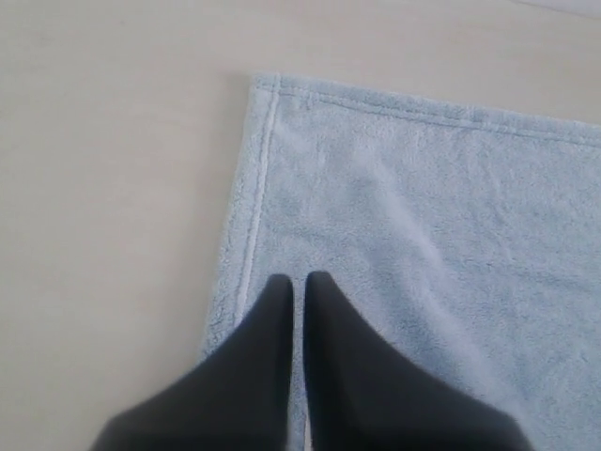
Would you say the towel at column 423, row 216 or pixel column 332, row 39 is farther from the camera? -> pixel column 332, row 39
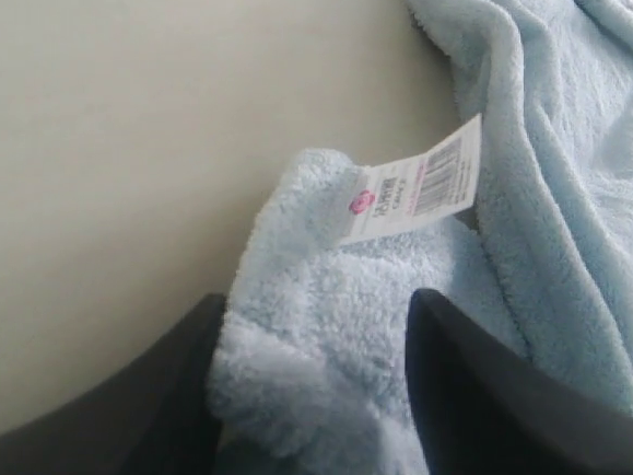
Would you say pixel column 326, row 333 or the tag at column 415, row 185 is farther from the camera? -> the tag at column 415, row 185
